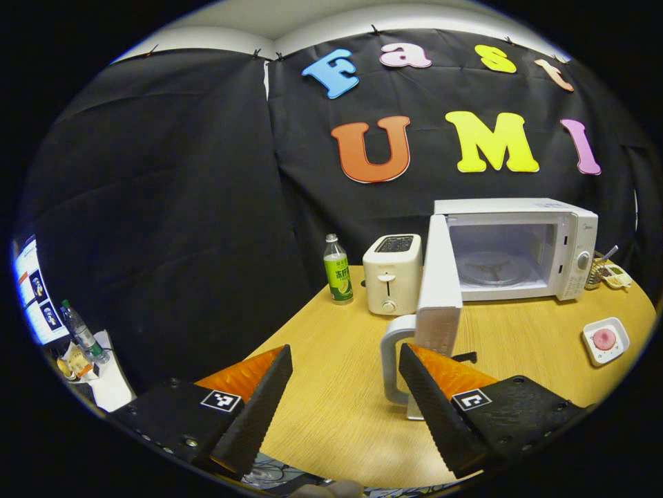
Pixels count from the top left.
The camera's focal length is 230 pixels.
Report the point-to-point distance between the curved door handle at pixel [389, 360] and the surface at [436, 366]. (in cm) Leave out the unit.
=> 8.2
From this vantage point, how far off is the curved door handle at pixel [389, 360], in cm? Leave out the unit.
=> 17.3
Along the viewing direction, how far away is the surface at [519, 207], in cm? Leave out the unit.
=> 35.4
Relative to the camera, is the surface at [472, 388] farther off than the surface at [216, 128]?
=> No.
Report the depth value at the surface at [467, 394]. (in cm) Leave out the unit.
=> 6.3
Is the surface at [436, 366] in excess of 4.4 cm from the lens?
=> Yes.
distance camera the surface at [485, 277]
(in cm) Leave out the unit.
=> 45.1
